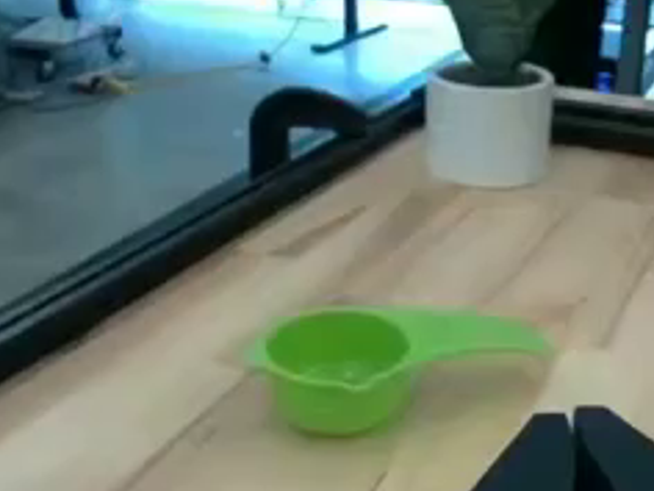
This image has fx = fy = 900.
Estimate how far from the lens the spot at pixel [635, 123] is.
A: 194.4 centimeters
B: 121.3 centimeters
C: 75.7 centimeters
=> C: 75.7 centimeters
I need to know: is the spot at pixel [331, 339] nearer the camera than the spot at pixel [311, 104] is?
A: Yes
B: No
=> A: Yes
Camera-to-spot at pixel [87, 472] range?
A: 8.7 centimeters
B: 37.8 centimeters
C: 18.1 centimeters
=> B: 37.8 centimeters
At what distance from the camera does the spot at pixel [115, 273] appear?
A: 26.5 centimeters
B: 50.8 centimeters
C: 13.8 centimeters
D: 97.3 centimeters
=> B: 50.8 centimeters
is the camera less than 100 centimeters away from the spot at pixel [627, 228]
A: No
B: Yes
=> B: Yes
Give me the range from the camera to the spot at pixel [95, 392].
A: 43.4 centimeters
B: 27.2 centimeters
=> A: 43.4 centimeters
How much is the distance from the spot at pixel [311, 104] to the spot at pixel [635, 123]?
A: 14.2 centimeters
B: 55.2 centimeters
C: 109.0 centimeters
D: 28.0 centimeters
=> D: 28.0 centimeters
